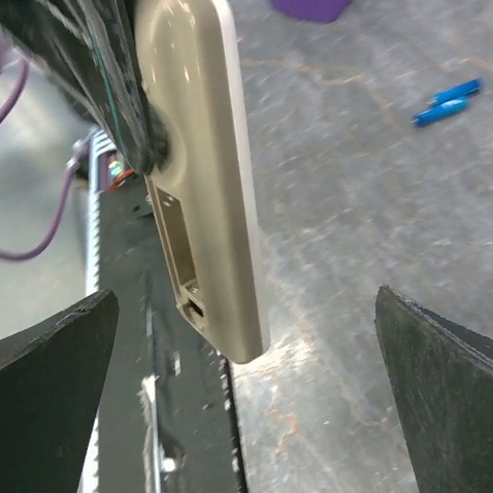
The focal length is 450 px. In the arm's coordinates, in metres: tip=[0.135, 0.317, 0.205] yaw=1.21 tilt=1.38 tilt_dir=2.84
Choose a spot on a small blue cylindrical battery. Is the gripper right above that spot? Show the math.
Small blue cylindrical battery: at (452, 106)
Going straight down, the gripper lands at: (244, 297)
Offset right in the picture ≈ 0.122 m
Offset up in the picture ≈ 0.219 m
Picture right, in the arm's axes = (cos(yaw), sin(yaw)) = (cos(1.21), sin(1.21)) = (0.353, 0.936)
Picture up, in the arm's axes = (-sin(yaw), cos(yaw)) = (-0.936, 0.353)
Move = offset right × picture right + offset up × picture up = 0.122 × (0.353, 0.936) + 0.219 × (-0.936, 0.353) = (-0.162, 0.191) m
Goal = tip + move = (0.135, 0.317) + (-0.162, 0.191) = (-0.027, 0.508) m
Length of the move = √((-0.162)² + 0.191²) = 0.250 m
Lined up (within 0.02 m)? 0.250 ≥ 0.02, so no
